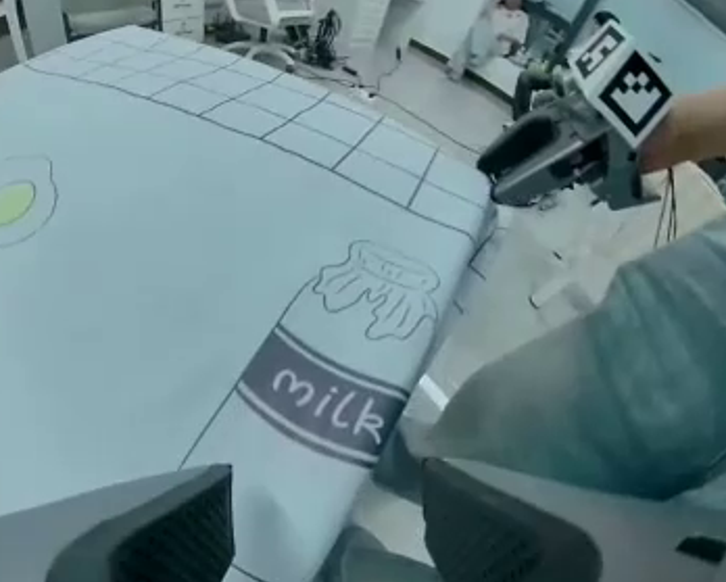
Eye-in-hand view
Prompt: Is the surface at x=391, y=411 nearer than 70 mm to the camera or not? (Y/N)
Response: N.

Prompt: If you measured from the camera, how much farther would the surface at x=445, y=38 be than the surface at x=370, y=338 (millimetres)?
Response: 2914

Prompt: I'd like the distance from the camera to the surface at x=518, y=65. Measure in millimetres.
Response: 2902

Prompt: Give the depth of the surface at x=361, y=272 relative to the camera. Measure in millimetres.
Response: 194

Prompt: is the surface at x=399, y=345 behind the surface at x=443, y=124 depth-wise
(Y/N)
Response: N.

